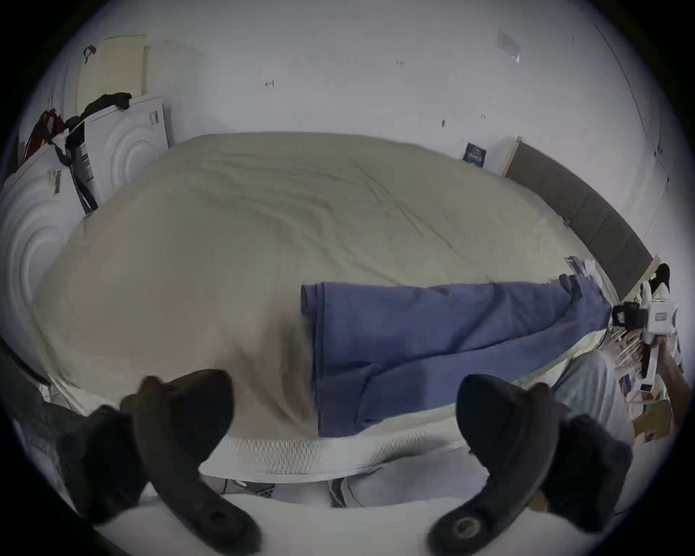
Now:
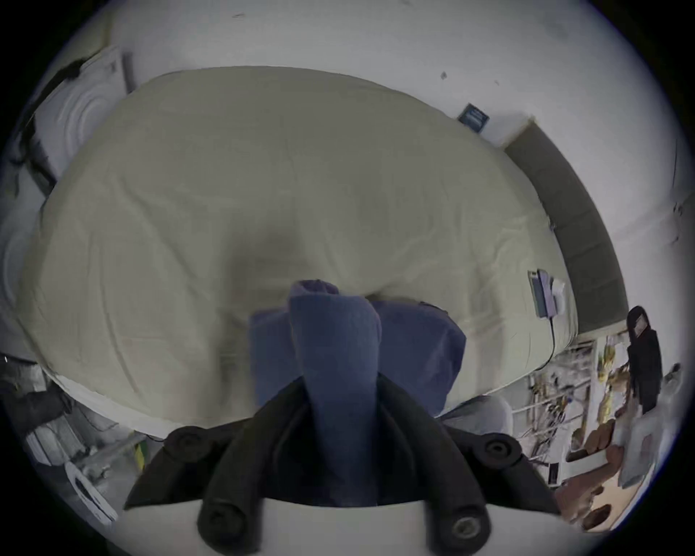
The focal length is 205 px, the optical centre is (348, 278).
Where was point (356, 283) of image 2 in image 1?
[474, 259]
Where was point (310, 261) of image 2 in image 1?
[438, 244]
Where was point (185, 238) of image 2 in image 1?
[322, 226]
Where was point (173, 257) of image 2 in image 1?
[314, 239]
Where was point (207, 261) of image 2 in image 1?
[355, 242]
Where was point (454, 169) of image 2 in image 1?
[485, 192]
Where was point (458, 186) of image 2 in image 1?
[493, 203]
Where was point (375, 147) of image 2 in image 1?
[430, 180]
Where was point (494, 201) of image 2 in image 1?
[520, 211]
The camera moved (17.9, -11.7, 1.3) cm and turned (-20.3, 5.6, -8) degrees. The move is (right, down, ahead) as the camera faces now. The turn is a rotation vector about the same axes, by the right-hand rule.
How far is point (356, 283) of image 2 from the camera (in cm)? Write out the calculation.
Match in image 1: (474, 259)
Lens distortion: too large to triangulate
Estimated depth ≈ 27.8 cm
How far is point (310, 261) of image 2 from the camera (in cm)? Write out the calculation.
Match in image 1: (438, 244)
Lens distortion: too large to triangulate
Estimated depth ≈ 26.8 cm
